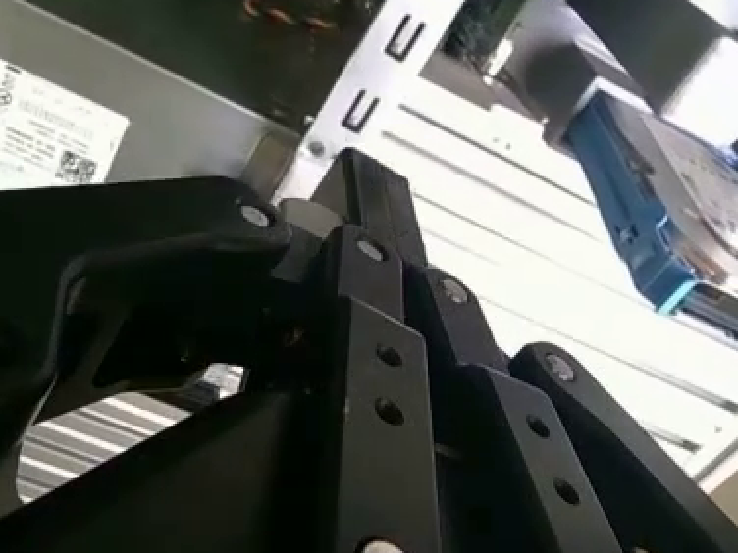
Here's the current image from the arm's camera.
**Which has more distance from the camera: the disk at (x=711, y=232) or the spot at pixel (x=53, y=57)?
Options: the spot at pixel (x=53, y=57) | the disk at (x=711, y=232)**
the disk at (x=711, y=232)

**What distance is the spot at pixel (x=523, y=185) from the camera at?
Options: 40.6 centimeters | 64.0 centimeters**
40.6 centimeters

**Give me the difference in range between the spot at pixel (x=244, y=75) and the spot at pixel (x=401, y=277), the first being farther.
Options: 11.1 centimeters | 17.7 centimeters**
11.1 centimeters

